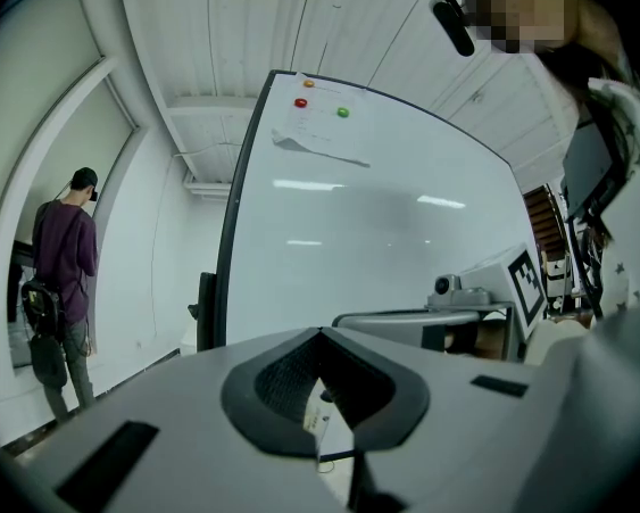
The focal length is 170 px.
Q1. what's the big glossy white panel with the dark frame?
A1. It's a whiteboard.

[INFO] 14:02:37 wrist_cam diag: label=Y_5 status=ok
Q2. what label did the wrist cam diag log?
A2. Y_5

Q3. Find out if the whiteboard at (376, 231) is farther than 10 centimetres from the camera
A3. Yes

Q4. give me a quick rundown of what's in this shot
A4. A wide-angle view of a white room with a large whiteboard in the middle, a person in a purple top and black cap standing at left, another person partly visible at upper right, and a gray gripper in the foreground.

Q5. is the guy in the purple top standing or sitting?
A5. standing

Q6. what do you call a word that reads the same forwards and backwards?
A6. It's called a palindrome.

